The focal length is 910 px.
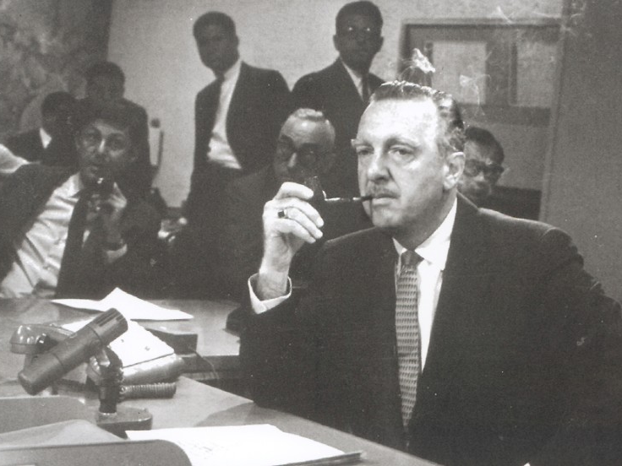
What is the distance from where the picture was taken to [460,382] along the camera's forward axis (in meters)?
1.96

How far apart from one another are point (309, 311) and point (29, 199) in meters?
1.52

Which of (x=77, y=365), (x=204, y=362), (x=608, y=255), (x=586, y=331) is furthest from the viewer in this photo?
(x=608, y=255)

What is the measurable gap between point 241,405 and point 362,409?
1.19 ft

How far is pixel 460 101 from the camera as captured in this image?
305 centimetres

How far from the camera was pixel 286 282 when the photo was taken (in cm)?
186

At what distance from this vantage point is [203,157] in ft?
11.2

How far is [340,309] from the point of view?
2.11 m

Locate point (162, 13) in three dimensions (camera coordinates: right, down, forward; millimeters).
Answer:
(-561, -833, 3440)

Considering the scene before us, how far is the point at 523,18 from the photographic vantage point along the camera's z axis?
3002mm

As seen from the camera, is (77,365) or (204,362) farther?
(204,362)

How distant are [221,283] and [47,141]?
81 centimetres

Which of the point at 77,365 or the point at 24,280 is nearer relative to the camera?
the point at 77,365

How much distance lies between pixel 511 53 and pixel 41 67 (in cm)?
162

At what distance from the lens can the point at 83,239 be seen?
130 inches

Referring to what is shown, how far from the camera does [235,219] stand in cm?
341

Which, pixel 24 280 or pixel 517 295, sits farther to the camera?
pixel 24 280

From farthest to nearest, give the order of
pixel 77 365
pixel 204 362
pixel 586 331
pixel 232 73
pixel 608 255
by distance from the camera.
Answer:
1. pixel 232 73
2. pixel 608 255
3. pixel 204 362
4. pixel 586 331
5. pixel 77 365

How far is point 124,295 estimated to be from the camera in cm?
281

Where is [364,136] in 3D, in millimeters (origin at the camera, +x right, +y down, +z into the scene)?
(124, -224, 2110)

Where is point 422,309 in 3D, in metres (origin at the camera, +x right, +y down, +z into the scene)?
(0.25, 0.17, 2.07)

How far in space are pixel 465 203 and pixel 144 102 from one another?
5.55 feet

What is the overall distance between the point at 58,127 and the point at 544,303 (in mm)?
1943
